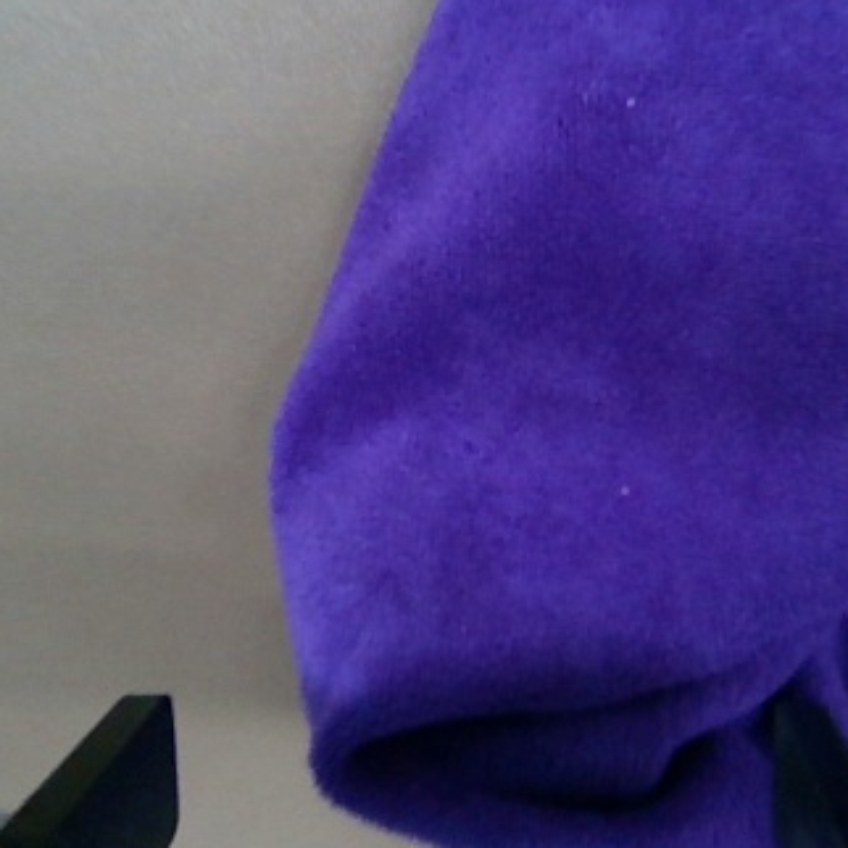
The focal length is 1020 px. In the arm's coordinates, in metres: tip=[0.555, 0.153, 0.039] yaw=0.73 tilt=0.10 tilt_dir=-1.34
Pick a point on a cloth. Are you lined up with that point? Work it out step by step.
Cloth: at (783, 222)
Where the gripper would land: (484, 722)
Error right in the image ≈ 0.049 m
Error up in the image ≈ 0.077 m
Image right, in the arm's axes = (cos(yaw), sin(yaw)) = (cos(0.73), sin(0.73)) = (0.745, 0.667)
Image up, in the arm's axes = (-sin(yaw), cos(yaw)) = (-0.667, 0.745)
Move = error right × image right + error up × image up = 0.049 × (0.745, 0.667) + 0.077 × (-0.667, 0.745) = (-0.015, 0.090) m
Goal = tip + move = (0.555, 0.153) + (-0.015, 0.090) = (0.540, 0.243) m
Distance to move = √((-0.015)² + 0.090²) = 0.091 m
Lined up (within 0.02 m)? 0.091 ≥ 0.02, so no
